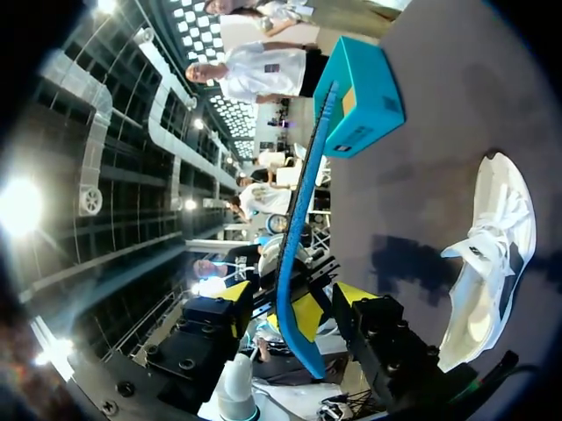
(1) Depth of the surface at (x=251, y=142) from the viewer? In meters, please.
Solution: 7.48
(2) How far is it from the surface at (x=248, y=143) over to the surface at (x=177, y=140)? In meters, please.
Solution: 3.23
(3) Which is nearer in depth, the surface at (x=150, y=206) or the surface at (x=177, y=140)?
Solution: surface at (x=150, y=206)
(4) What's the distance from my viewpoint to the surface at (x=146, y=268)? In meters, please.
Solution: 4.04
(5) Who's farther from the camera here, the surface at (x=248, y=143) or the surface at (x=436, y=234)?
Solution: surface at (x=248, y=143)
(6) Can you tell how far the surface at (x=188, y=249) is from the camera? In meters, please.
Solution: 6.07
